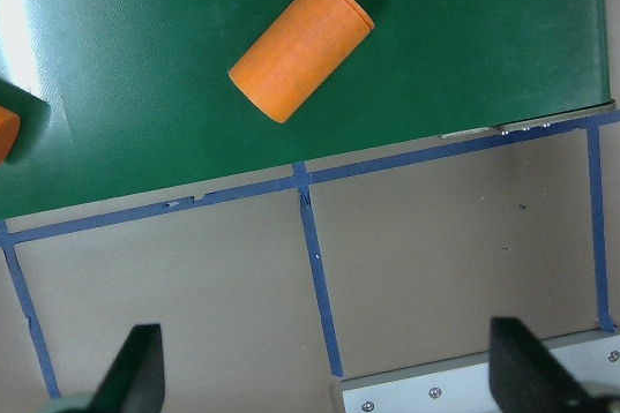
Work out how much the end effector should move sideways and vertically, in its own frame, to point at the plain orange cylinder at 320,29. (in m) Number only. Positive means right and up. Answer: 0.009, 0.104
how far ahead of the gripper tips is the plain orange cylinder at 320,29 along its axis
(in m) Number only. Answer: 0.163
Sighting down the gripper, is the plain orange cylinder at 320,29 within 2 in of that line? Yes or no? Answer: No.
